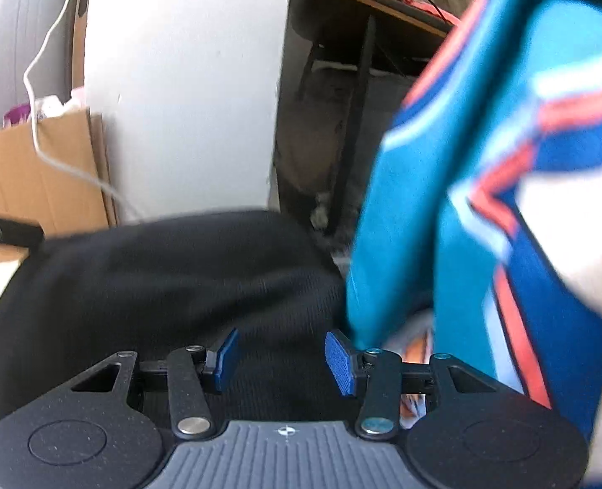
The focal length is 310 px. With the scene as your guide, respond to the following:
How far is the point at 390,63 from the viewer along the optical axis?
0.478 m

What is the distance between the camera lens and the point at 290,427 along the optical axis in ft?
0.184

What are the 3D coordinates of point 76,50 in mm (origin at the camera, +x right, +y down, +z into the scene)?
(-499, -453, 464)

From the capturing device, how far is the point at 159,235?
245 millimetres

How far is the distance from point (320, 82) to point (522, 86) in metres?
0.639

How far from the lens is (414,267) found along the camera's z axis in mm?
153

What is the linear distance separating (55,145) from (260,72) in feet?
0.857

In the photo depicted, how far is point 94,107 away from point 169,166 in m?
0.124

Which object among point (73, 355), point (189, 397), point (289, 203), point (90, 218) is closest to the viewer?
point (189, 397)

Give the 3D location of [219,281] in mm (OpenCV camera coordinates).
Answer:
(-62, 28, 234)

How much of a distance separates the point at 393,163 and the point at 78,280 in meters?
0.222

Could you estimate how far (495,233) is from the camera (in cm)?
8.9

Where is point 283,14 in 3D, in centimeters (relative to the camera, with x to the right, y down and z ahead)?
(-1.5, -23.7, 25.7)

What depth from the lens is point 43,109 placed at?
320mm

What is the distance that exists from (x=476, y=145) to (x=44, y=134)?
0.428 meters

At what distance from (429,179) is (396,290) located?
70 mm

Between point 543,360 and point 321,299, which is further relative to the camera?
point 321,299

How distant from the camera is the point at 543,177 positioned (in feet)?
0.217

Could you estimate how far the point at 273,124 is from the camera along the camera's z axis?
0.320 meters

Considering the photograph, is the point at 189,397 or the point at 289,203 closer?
the point at 189,397

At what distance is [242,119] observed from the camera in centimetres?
31.3

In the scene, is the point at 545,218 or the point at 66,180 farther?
the point at 66,180

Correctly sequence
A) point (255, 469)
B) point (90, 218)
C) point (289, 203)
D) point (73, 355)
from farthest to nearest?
point (289, 203)
point (90, 218)
point (73, 355)
point (255, 469)
